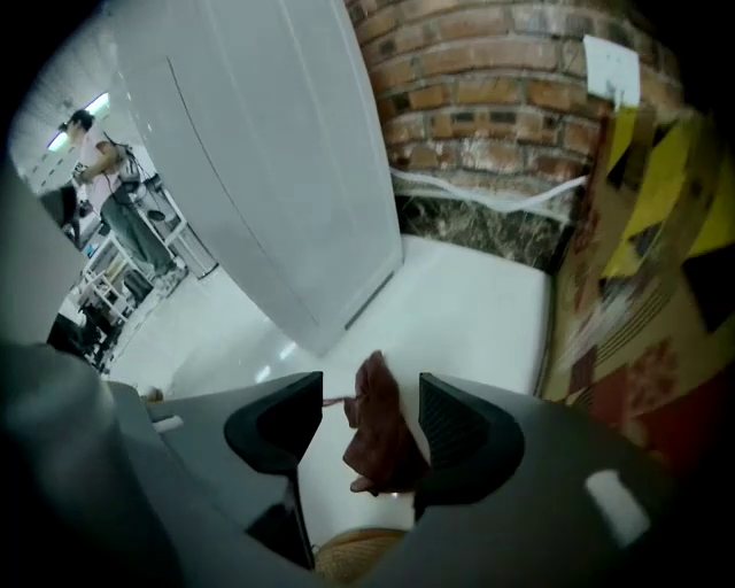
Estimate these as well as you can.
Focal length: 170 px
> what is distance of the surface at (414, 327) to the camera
About 29.2 cm from the camera.
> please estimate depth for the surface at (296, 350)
31.3 cm, roughly.
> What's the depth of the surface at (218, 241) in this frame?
Estimated at 12.9 cm.
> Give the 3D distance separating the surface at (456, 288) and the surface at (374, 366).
Estimated: 21.4 cm.
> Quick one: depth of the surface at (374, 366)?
Somewhere near 24.9 cm.
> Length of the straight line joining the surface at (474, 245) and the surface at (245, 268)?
It comes to 43.5 cm.
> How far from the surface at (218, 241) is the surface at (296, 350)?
approx 24.7 cm
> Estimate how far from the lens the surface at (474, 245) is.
About 36.4 cm.
